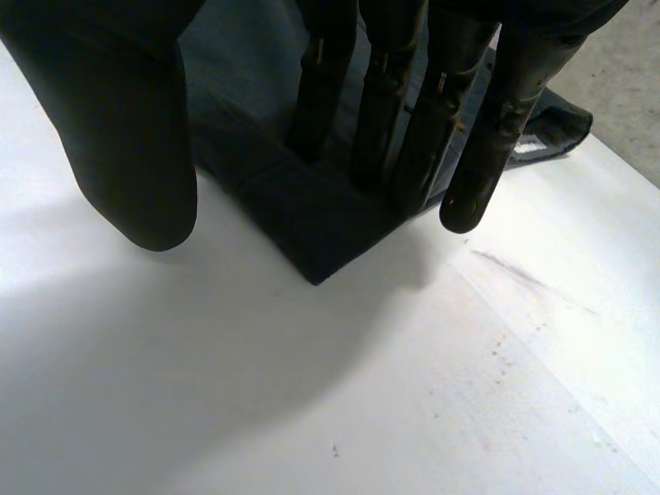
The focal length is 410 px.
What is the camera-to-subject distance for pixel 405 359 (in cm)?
12.9

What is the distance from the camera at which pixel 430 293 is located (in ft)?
0.515

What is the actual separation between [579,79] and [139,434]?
2.271 ft

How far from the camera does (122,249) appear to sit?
109 mm

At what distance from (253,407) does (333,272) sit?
2.10 inches

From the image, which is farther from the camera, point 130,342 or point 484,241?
point 484,241

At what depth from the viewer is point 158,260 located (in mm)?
112

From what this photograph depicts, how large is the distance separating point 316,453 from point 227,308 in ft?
0.142

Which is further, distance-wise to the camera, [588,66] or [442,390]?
[588,66]

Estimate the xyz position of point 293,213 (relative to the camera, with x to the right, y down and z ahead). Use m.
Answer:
(-0.012, -0.011, 0.146)

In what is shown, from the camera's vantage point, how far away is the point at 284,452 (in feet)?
0.307

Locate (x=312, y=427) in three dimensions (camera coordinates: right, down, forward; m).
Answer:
(-0.003, 0.046, 0.101)

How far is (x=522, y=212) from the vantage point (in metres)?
0.250

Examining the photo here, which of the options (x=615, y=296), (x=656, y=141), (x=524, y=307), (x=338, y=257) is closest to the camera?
(x=338, y=257)

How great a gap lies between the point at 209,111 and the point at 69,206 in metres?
0.074

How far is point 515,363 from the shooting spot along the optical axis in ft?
0.502

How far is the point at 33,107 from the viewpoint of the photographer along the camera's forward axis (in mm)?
126

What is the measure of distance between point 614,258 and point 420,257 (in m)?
0.187

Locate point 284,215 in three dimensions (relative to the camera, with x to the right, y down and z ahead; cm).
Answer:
(-1.5, -1.0, 14.4)

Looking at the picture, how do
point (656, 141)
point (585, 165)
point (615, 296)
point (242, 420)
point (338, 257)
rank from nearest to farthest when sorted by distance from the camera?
1. point (242, 420)
2. point (338, 257)
3. point (615, 296)
4. point (585, 165)
5. point (656, 141)

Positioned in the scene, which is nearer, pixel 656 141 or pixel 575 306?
pixel 575 306

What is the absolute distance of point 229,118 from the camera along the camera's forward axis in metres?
0.166

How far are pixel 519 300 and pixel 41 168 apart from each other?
0.614 ft
